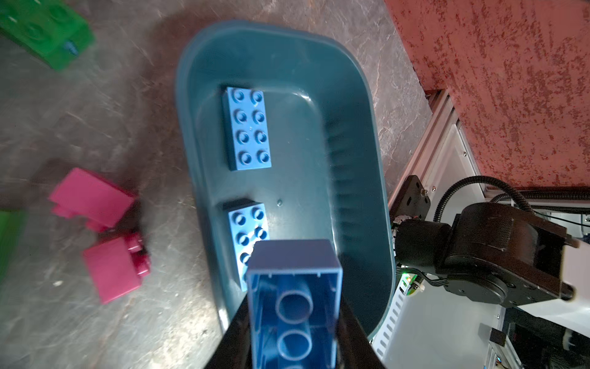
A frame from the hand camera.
If this image were a map with north pointing down, which of the small green brick at column 58, row 39 or the blue brick at column 246, row 129 would lie further north? the blue brick
Were this image turned on its side clockwise, would the blue brick at column 246, row 129 be shown below or above the small green brick at column 58, row 39? below
Which way would a fan aimed from the small green brick at column 58, row 39 at the blue brick at column 246, row 129 push the air, right or left as seen by the camera? right
